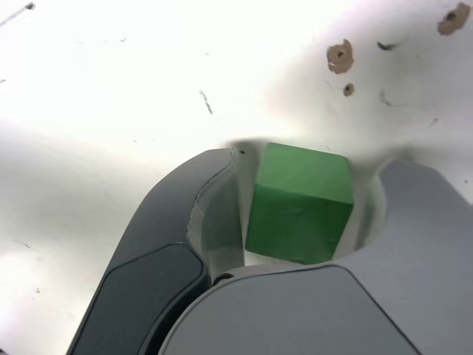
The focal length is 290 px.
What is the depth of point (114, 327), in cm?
6.0
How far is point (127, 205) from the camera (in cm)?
19.8
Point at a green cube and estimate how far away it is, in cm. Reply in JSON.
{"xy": [300, 204], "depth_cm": 12.0}
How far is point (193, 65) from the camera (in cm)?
13.5
